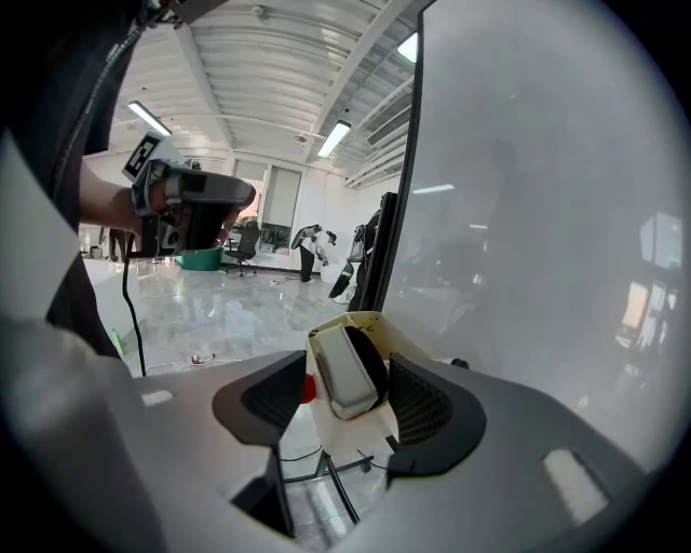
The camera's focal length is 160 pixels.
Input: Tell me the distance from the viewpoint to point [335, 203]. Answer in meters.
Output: 4.177 m
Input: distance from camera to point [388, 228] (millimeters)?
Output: 227 mm
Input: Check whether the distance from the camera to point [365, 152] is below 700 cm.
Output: yes
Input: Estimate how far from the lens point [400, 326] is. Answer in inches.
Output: 7.9 in
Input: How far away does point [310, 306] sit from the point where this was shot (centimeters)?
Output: 258.0 cm
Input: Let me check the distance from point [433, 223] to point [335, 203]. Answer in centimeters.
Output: 442.0 cm
